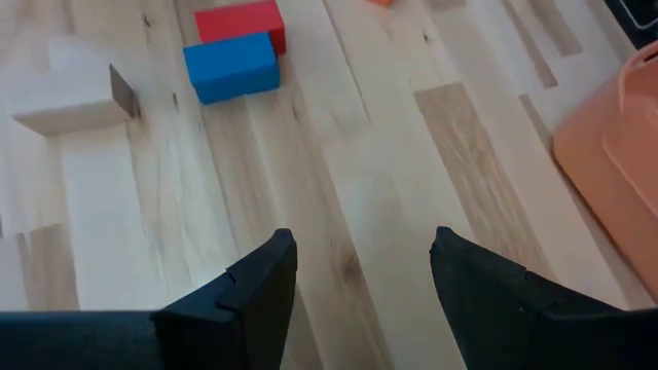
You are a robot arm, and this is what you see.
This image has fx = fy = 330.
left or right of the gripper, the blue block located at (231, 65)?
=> left
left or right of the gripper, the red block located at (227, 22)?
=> left
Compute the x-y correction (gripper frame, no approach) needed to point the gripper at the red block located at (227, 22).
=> left 86 mm; up 87 mm
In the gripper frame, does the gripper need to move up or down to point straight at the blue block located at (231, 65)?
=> up
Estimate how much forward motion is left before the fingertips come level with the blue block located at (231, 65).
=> 147 mm
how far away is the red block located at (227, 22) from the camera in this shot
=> 239 mm
